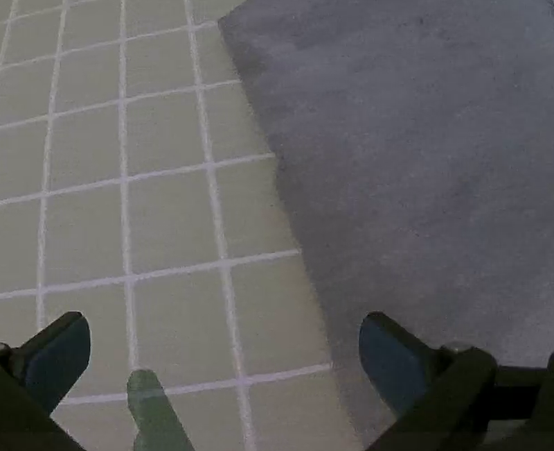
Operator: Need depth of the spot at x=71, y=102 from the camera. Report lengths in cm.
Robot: 23.3
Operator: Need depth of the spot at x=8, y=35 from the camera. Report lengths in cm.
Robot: 26.2
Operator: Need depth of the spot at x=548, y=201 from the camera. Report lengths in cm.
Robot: 19.1
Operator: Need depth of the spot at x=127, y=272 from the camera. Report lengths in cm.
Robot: 19.2
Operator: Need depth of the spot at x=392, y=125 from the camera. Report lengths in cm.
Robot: 20.2
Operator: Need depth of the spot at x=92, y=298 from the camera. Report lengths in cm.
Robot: 18.6
